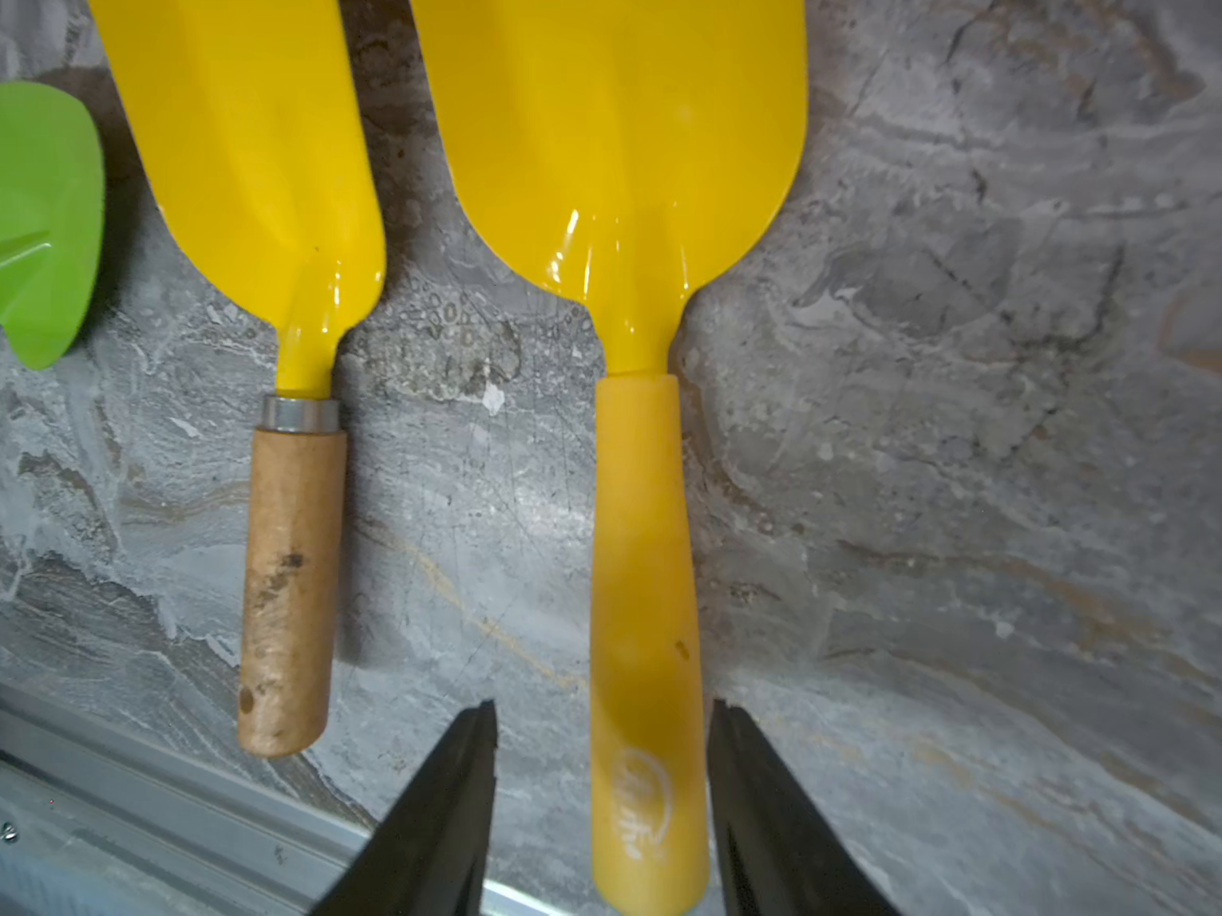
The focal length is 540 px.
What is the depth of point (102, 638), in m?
0.21
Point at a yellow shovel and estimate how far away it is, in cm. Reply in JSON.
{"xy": [225, 40], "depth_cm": 12.6}
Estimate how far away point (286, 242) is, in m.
0.14
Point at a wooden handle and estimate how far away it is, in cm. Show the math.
Location: (299, 462)
Endpoints: (281, 756), (300, 434)
Size in the image = sqrt((300 - 281)**2 + (756 - 434)**2) = 323 px
Real size ~ 8.0 cm
Depth = focal length * real size / size in the image = 540 * 8.0 / 323 = 13.4 cm
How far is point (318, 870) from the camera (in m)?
0.20
